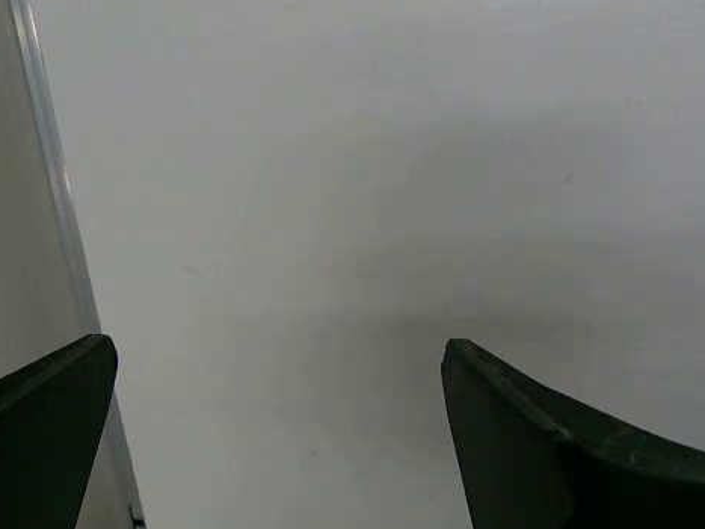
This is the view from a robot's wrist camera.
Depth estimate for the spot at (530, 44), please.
27.1 centimeters

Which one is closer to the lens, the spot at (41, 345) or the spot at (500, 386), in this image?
the spot at (500, 386)

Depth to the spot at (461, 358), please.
13.4 centimeters

